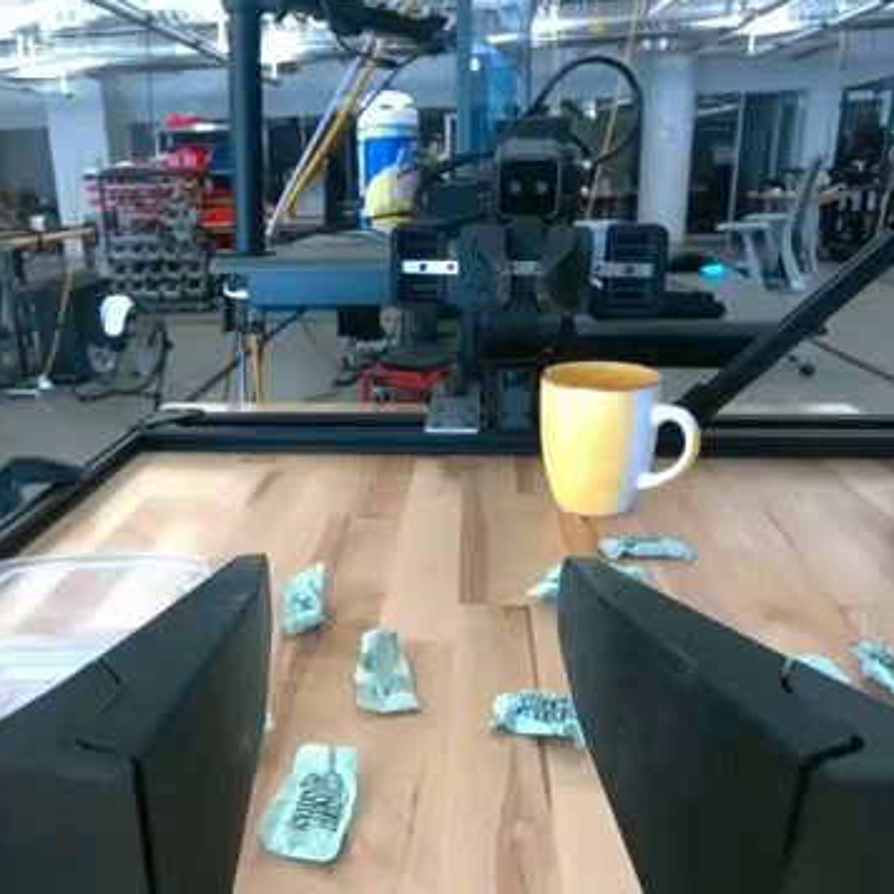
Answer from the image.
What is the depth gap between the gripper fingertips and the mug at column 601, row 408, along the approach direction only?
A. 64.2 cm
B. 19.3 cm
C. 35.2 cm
C
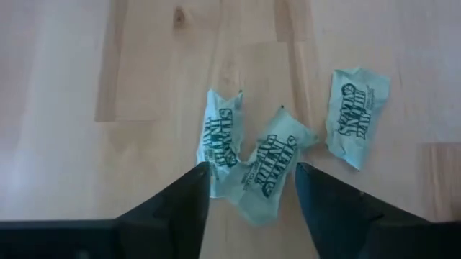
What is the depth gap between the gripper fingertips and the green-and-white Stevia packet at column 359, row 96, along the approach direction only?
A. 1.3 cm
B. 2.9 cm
B
